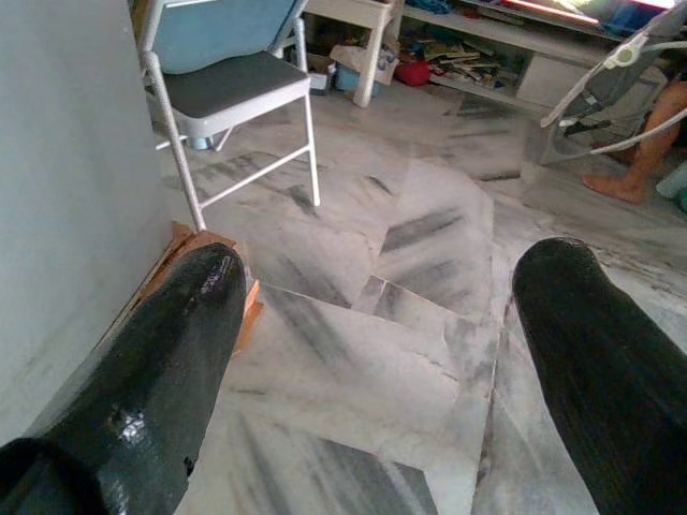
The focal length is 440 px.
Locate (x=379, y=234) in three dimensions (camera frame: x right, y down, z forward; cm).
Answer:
(9.9, -5.1, 125.9)

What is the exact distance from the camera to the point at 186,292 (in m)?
0.074

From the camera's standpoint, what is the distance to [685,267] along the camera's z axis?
54.82 inches

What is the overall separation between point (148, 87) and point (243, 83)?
217mm

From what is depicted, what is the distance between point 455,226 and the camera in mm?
1345

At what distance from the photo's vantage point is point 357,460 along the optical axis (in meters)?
0.807

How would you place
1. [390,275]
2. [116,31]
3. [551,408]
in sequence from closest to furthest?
[551,408] < [116,31] < [390,275]

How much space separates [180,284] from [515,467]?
3.129 feet

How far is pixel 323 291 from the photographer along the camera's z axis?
1072 millimetres

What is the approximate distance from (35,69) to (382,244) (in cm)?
92.0

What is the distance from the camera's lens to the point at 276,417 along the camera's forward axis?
0.838 m

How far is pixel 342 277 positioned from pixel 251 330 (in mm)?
278

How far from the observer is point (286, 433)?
2.692 ft

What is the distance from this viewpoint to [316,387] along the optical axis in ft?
2.927

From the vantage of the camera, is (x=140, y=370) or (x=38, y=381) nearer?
(x=140, y=370)

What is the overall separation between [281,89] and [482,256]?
0.726 metres

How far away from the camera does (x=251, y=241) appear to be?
1156 millimetres

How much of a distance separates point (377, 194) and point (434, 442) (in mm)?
783

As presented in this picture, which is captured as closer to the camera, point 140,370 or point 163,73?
point 140,370

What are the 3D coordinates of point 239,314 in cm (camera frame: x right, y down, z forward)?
(-2.4, 1.5, 10.0)

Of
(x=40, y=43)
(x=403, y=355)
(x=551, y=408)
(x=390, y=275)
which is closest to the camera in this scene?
(x=551, y=408)

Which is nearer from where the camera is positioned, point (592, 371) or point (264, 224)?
point (592, 371)

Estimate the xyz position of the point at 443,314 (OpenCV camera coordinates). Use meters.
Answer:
(0.246, 0.158, 1.084)
